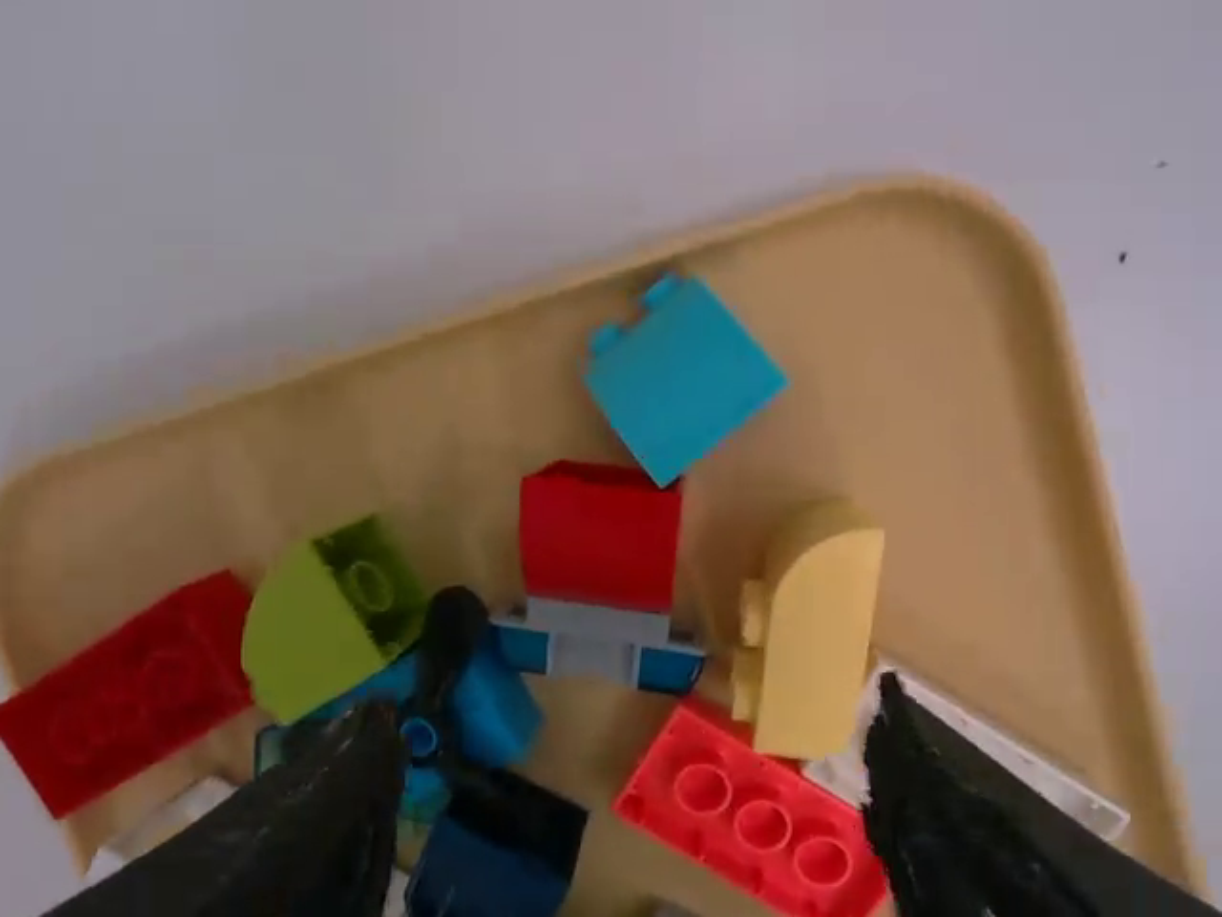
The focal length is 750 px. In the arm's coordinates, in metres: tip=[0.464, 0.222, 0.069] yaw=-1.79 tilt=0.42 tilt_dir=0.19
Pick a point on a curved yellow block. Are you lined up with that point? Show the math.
Curved yellow block: at (821, 631)
Spot straight below the gripper: (692, 580)
Gap right in the image ≈ 0.028 m
Gap up in the image ≈ -0.002 m
Image right, in the arm's axes = (cos(yaw), sin(yaw)) = (cos(-1.79), sin(-1.79)) = (-0.217, -0.976)
Image up, in the arm's axes = (-sin(yaw), cos(yaw)) = (0.976, -0.217)
Move = gap right × image right + gap up × image up = 0.028 × (-0.217, -0.976) + (-0.002) × (0.976, -0.217) = (-0.008, -0.027) m
New position = tip + move = (0.464, 0.222) + (-0.008, -0.027) = (0.456, 0.195) m
Distance to move = √((-0.008)² + (-0.027)²) = 0.028 m
Lined up (within 0.02 m)? 0.028 ≥ 0.02, so no
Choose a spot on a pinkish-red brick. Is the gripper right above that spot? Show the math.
Pinkish-red brick: at (755, 812)
Spot straight below the gripper: (692, 580)
Gap right in the image ≈ 0.015 m
Gap up in the image ≈ -0.053 m
Image right, in the arm's axes = (cos(yaw), sin(yaw)) = (cos(-1.79), sin(-1.79)) = (-0.217, -0.976)
Image up, in the arm's axes = (-sin(yaw), cos(yaw)) = (0.976, -0.217)
Move = gap right × image right + gap up × image up = 0.015 × (-0.217, -0.976) + (-0.053) × (0.976, -0.217) = (-0.055, -0.003) m
New position = tip + move = (0.464, 0.222) + (-0.055, -0.003) = (0.409, 0.219) m
Distance to move = √((-0.055)² + (-0.003)²) = 0.055 m
Lined up (within 0.02 m)? 0.055 ≥ 0.02, so no
